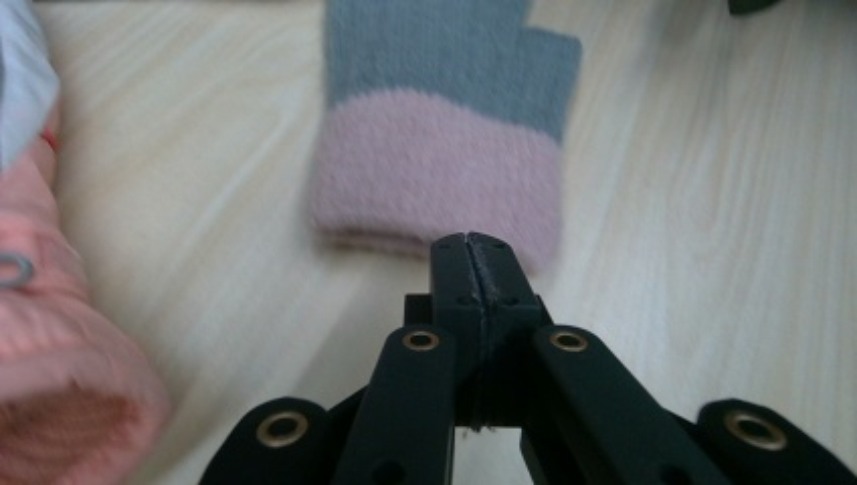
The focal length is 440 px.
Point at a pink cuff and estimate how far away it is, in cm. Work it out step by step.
Position in the image: (439, 170)
Opposite edges: (319, 160), (559, 192)
Apparent span = sqrt((559 - 319)**2 + (192 - 160)**2) = 242 px
Real span ~ 8.5 cm
Distance = focal length * real span / apparent span = 440 * 8.5 / 242 = 15.5 cm
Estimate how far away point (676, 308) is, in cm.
14.6
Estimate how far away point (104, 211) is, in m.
0.141
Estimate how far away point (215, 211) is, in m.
0.145
